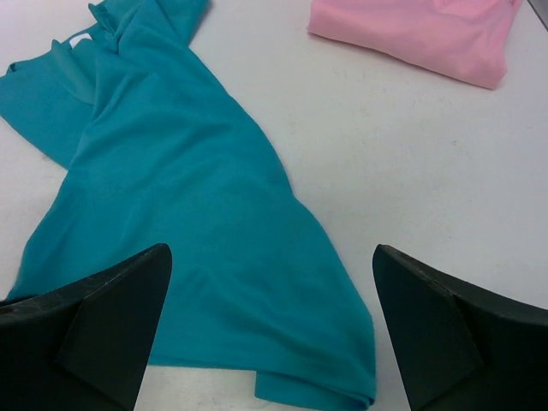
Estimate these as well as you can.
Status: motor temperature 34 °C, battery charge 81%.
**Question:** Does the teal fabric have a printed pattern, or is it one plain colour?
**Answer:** One plain colour

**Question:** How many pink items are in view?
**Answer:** There is one pink item in view.

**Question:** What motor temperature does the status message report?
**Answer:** The motor temperature is 34 °C.

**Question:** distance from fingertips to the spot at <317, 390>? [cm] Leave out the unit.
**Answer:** 19.8

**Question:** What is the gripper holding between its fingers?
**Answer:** Nothing

